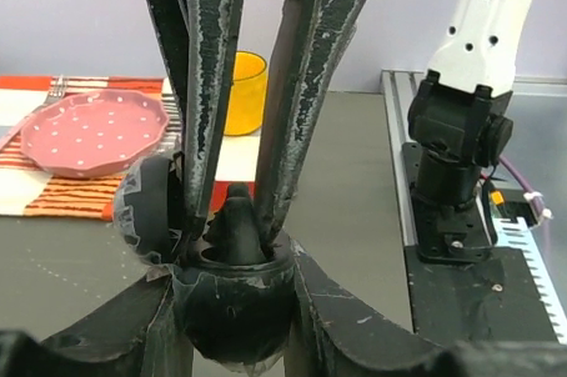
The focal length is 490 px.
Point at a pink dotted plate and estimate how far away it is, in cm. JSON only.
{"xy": [94, 130], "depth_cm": 66.9}
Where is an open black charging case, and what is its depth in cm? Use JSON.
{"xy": [229, 333], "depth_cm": 9.2}
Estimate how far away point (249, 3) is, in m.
0.753
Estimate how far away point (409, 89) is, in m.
0.748
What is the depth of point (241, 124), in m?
0.648
